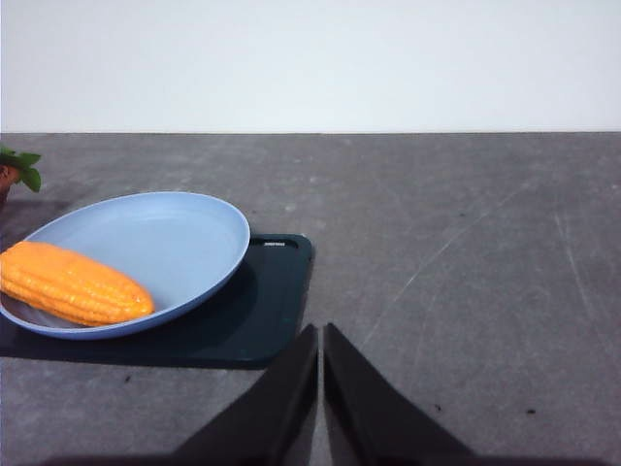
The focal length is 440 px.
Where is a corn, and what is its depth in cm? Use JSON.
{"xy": [54, 279], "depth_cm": 30.5}
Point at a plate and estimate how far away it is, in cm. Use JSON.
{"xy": [179, 243], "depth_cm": 42.0}
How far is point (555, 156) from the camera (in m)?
0.60
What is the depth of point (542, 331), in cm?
31.2
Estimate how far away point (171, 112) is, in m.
0.74
